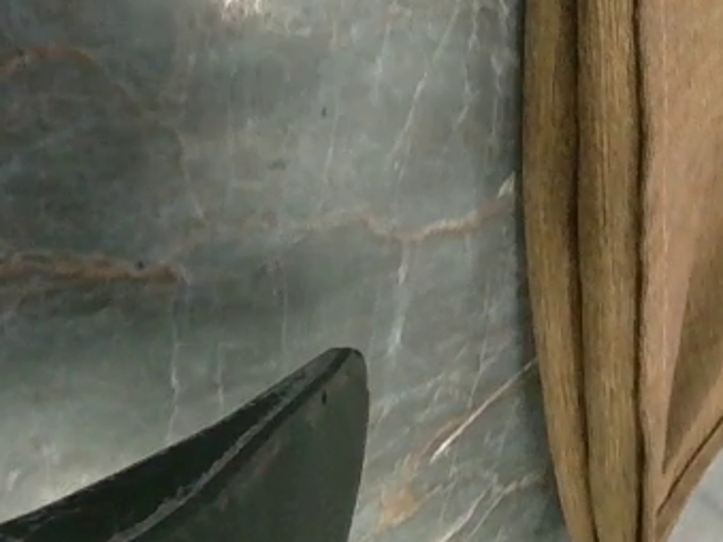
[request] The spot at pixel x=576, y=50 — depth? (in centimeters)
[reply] 15.7cm
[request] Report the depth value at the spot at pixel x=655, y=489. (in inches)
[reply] 8.5in
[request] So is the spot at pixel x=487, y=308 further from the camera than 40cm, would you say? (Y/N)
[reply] N
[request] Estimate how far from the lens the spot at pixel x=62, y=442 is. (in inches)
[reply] 5.5in
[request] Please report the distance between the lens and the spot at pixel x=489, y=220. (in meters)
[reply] 0.178m
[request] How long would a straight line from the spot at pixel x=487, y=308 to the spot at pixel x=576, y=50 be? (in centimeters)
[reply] 5.9cm
